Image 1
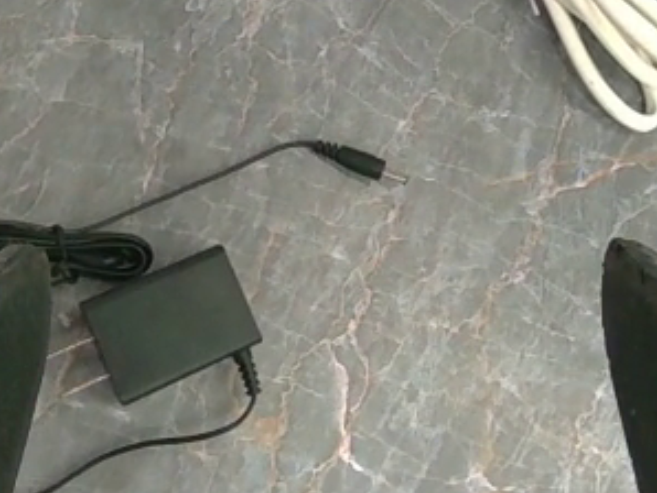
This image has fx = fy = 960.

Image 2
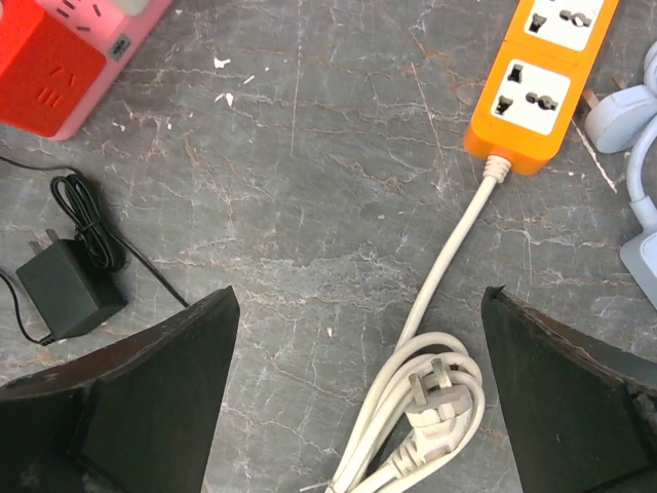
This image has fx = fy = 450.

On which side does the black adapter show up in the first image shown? Left.
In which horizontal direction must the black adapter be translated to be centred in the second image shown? Right.
